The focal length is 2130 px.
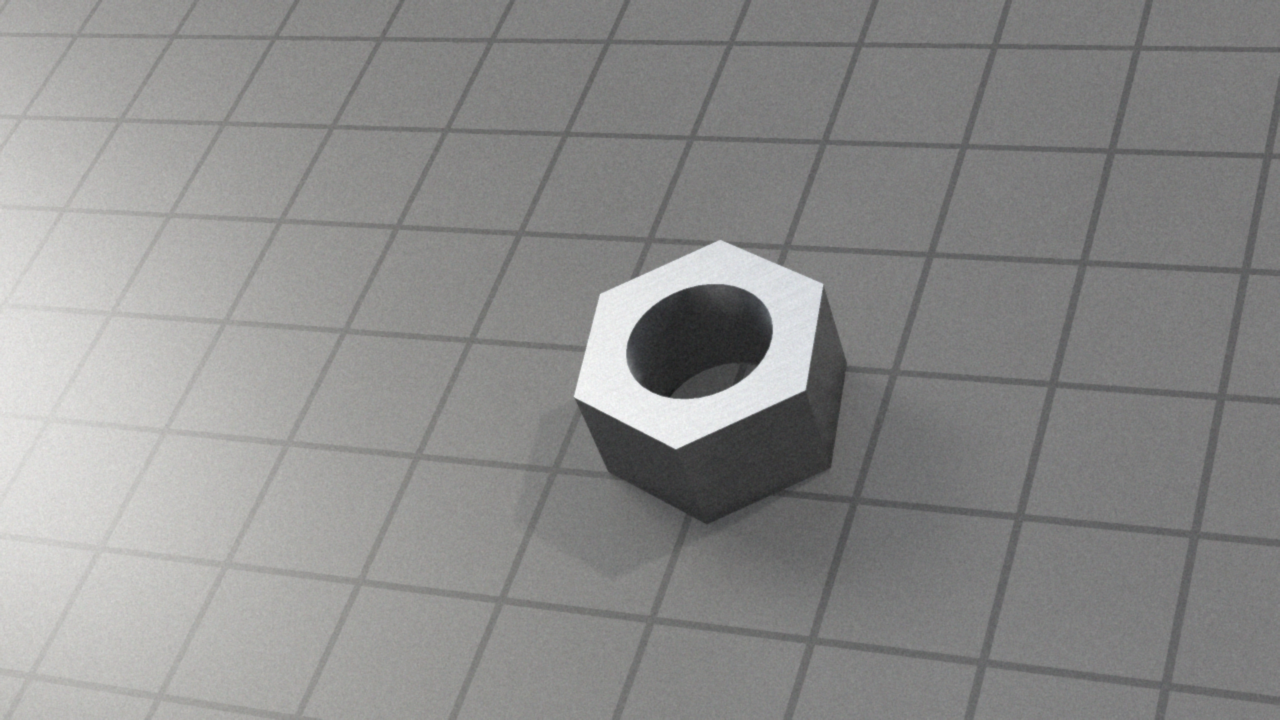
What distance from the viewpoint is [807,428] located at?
13.30 inches

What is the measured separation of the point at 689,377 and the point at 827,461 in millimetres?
34

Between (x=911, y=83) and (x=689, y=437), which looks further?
(x=911, y=83)

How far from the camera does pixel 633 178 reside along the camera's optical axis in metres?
0.41

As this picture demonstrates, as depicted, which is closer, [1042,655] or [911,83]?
[1042,655]

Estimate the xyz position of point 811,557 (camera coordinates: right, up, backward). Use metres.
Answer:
(0.027, -0.031, -0.336)

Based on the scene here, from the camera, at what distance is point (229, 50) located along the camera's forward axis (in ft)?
1.53

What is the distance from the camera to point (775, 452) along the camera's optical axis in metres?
0.34

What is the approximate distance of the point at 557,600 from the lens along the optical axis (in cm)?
34.4

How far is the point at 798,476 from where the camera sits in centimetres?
34.5

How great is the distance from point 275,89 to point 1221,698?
0.24 metres

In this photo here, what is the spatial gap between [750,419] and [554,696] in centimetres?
5.3

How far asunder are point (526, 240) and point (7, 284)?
11.3 centimetres

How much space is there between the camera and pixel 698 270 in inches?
13.97

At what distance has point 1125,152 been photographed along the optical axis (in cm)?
37.5

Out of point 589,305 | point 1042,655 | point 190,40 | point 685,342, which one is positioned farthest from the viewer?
point 190,40

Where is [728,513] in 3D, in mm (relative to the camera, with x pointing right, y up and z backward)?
(14, -25, -345)
